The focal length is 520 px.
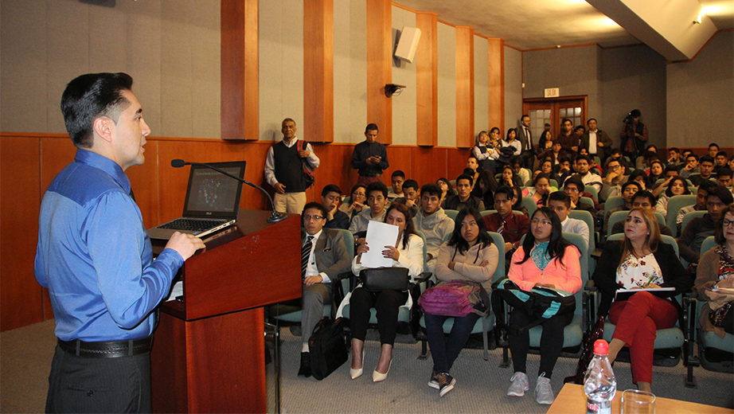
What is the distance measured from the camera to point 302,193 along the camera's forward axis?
6.39 m

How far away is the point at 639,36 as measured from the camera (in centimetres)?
854

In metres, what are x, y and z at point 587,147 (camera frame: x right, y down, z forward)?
(4.62, -1.24, 10.86)

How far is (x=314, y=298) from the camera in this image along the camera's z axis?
3467 millimetres

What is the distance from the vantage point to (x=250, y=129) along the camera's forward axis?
6062 mm

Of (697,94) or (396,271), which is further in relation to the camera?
(697,94)

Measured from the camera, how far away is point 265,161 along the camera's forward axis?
643 cm

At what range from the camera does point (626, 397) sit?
168cm

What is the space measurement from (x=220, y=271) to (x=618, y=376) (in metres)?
2.78

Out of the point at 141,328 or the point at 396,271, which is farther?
the point at 396,271

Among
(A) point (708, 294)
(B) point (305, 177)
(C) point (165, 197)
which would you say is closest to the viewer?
(A) point (708, 294)

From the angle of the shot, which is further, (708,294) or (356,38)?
(356,38)

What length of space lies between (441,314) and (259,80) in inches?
165

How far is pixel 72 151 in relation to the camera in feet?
14.8

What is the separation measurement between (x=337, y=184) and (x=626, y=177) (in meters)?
4.21

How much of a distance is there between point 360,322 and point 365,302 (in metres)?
0.13

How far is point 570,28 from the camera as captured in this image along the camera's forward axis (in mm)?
10656

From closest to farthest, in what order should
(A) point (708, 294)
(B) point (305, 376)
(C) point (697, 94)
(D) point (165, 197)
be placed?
(A) point (708, 294) < (B) point (305, 376) < (D) point (165, 197) < (C) point (697, 94)

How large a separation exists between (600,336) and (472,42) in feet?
28.5

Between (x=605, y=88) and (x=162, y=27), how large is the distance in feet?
34.4

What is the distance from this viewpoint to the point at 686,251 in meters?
3.69

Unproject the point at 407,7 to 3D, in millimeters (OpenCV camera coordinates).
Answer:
(697, -3456, 8969)

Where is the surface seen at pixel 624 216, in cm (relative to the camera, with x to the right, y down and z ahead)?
(215, 8, 431)
